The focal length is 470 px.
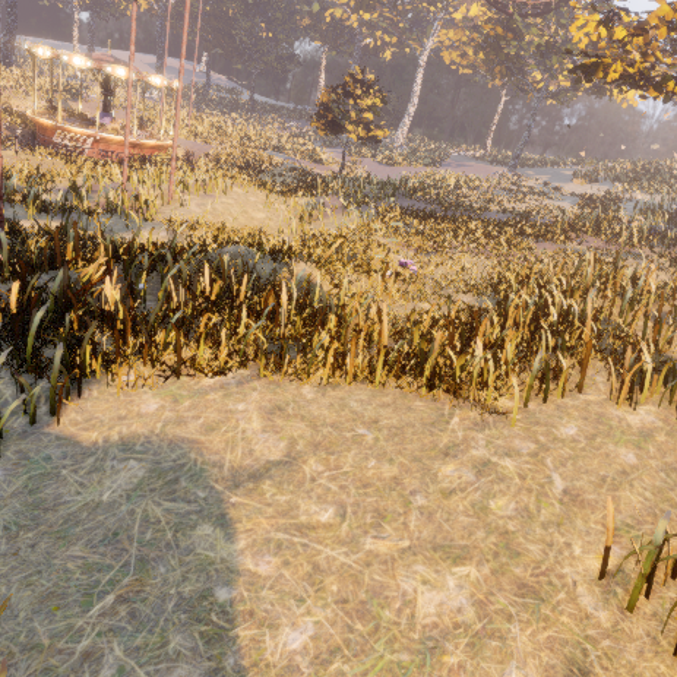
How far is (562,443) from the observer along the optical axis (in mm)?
7004

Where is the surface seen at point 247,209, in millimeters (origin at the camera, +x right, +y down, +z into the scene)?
(-4181, -6140, 22163)

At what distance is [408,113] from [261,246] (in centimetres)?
5086

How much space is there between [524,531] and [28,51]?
1310 inches

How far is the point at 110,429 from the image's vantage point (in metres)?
6.91

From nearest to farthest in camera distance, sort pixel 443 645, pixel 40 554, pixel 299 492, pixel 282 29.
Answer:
pixel 443 645 → pixel 40 554 → pixel 299 492 → pixel 282 29

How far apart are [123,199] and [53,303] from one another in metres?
13.1

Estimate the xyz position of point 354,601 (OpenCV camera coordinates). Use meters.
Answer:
(0.19, 2.55, 4.85)

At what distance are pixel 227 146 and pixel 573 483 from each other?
3557cm

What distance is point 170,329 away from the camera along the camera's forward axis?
930cm

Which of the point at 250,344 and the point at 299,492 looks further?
the point at 250,344

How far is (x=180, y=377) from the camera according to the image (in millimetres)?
8211

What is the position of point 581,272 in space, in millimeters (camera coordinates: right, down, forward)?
(8077, -2190, 14618)

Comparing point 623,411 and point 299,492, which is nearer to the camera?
point 299,492

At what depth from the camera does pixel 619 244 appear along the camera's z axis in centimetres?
1894

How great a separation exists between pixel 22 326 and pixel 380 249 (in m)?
10.8

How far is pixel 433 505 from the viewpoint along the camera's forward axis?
19.6ft

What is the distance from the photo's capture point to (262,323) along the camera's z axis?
30.5 feet

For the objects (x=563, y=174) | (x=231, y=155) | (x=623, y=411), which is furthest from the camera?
(x=563, y=174)

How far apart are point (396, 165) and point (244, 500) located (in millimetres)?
40366

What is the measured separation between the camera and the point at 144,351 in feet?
26.9

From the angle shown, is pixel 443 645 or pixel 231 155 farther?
pixel 231 155

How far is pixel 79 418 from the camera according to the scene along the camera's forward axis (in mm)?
6998
